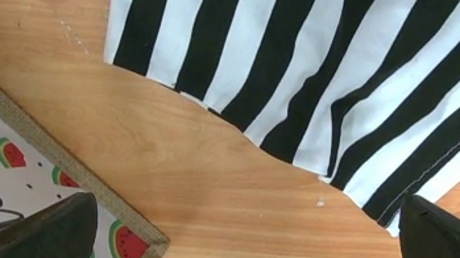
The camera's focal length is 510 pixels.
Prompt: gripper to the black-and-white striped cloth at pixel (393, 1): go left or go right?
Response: I'm going with right.

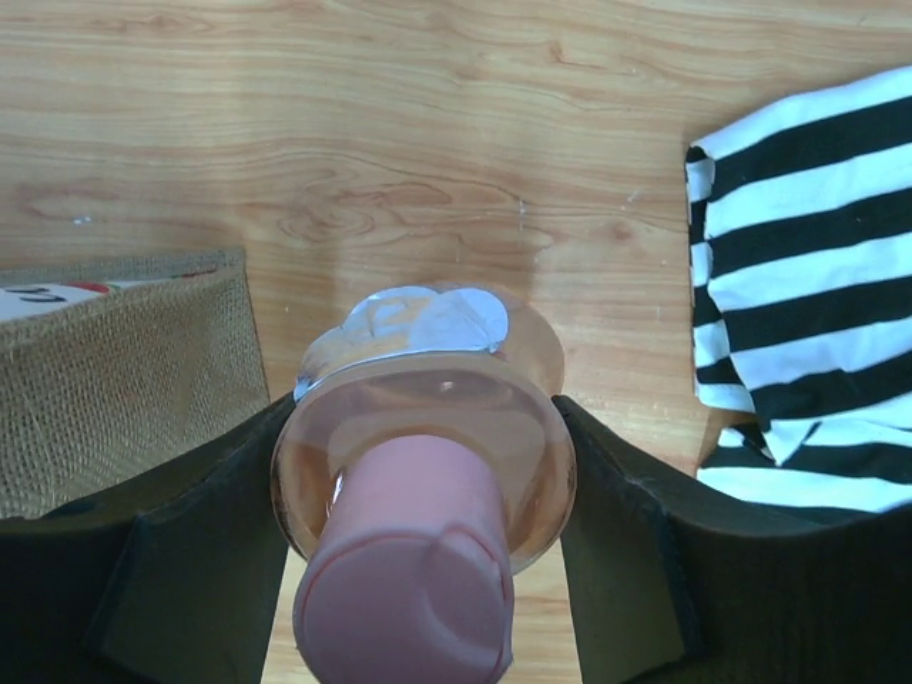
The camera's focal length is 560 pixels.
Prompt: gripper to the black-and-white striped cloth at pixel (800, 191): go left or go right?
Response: I'm going with right.

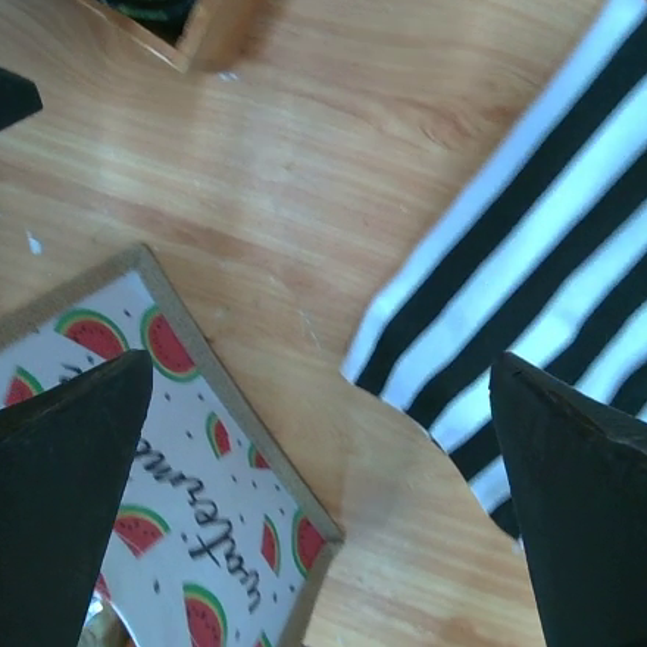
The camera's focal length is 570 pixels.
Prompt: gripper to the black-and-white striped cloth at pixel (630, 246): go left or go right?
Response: I'm going with right.

